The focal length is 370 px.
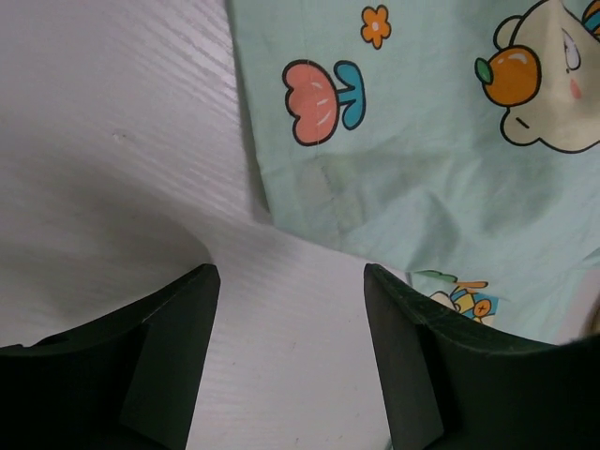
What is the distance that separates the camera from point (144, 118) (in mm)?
116

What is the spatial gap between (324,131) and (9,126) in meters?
0.105

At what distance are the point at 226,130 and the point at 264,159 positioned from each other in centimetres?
1.9

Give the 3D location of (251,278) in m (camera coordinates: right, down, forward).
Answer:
(-0.022, 0.021, 0.162)

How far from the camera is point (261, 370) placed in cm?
18.6

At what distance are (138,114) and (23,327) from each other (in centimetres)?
8.0

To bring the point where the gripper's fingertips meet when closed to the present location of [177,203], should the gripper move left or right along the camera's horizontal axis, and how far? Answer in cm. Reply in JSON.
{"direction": "left", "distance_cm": 3.9}

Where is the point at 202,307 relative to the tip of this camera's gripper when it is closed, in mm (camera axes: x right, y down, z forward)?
(-29, 11, -20)

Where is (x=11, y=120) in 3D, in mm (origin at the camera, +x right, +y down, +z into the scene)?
(-79, -30, 99)

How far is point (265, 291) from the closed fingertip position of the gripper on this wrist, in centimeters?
2.5

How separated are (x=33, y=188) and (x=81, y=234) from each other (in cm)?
1.9

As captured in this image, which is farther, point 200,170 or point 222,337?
point 222,337

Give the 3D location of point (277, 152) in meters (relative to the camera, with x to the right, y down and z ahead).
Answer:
(-0.010, -0.031, 0.145)

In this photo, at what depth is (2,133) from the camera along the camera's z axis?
9.9 cm

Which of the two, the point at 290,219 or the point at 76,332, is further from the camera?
the point at 290,219

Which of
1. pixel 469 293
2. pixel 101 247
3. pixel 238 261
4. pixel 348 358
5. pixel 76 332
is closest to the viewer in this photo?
pixel 76 332

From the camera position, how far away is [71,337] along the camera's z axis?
0.249ft

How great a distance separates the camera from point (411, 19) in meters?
0.153

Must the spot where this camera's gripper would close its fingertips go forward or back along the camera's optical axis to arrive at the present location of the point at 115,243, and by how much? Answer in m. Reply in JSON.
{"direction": "back", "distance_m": 0.024}

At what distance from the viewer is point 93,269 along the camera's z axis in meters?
0.125

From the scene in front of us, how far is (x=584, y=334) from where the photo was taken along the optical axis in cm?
51.5

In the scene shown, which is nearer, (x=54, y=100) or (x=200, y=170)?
(x=54, y=100)

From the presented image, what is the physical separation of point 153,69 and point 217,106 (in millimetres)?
23

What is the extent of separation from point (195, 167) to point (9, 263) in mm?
64

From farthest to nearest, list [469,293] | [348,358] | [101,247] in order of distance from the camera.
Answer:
[469,293], [348,358], [101,247]

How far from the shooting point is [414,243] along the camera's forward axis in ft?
0.658

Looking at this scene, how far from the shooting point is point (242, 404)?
188 millimetres
